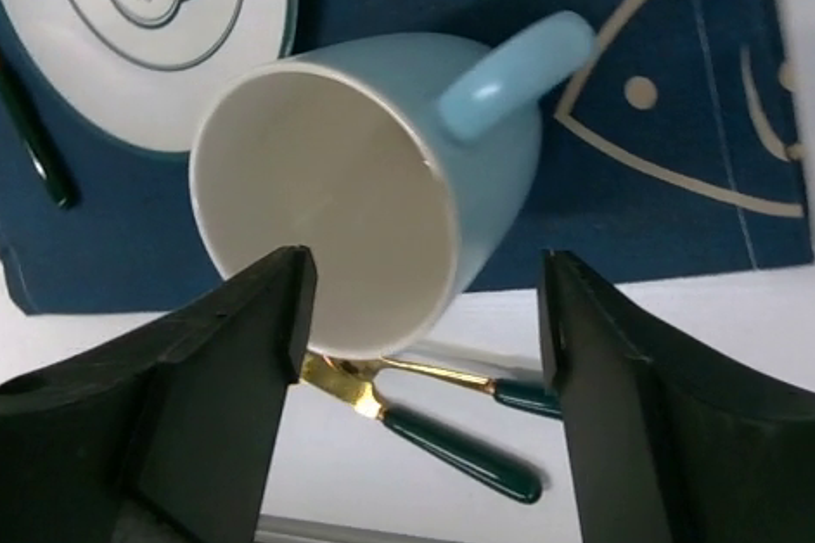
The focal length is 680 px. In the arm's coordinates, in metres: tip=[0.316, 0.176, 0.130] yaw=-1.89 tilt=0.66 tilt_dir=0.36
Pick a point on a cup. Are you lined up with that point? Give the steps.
Cup: pixel (383, 173)
Where the gripper would land if lowered vertically: (463, 226)
Error right in the image ≈ -0.052 m
Error up in the image ≈ -0.012 m, ignoring height (the point only appears above the landing spot because of the viewpoint)
Image right, in the arm's axes = (cos(yaw), sin(yaw)) = (cos(-1.89), sin(-1.89)) = (-0.314, -0.949)
Image up, in the arm's axes = (-sin(yaw), cos(yaw)) = (0.949, -0.314)
Move = error right * image right + error up * image up = -0.052 * (-0.314, -0.949) + (-0.012) * (0.949, -0.314) = (0.005, 0.053) m
Target = tip + move = (0.316, 0.176) + (0.005, 0.053) = (0.321, 0.229) m
Distance to move = sqrt(0.005^2 + 0.053^2) = 0.053 m
Lined up (within 0.02 m)? 0.053 >= 0.02, so no
